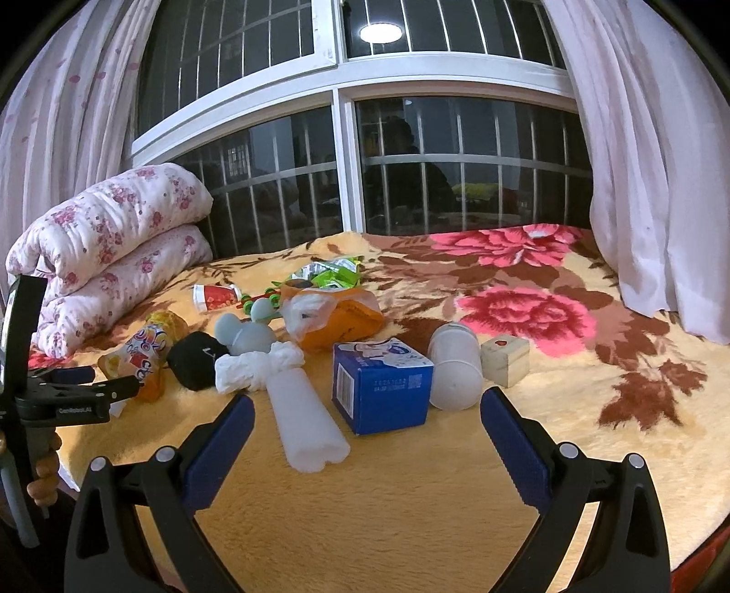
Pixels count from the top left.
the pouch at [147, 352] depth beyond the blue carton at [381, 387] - 5.3 centimetres
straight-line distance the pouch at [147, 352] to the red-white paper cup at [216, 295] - 19.8 centimetres
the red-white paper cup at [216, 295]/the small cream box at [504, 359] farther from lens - the red-white paper cup
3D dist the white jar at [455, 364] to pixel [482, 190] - 66.5 centimetres
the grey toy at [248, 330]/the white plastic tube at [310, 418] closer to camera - the white plastic tube
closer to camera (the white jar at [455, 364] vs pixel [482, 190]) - the white jar at [455, 364]
